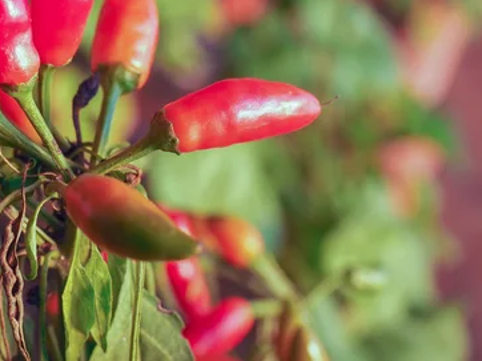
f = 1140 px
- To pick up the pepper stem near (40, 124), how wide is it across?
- Approximately 0.3 cm.
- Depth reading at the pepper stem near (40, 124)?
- Approximately 25.1 cm.
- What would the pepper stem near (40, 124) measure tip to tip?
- Approximately 2.4 cm.
